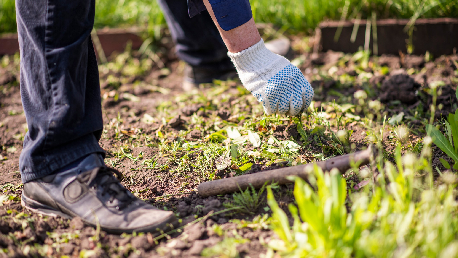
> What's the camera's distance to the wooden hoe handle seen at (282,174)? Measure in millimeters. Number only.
691
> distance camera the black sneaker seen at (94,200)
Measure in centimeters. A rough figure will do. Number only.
68
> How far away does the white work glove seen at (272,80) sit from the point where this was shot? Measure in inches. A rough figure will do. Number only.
31
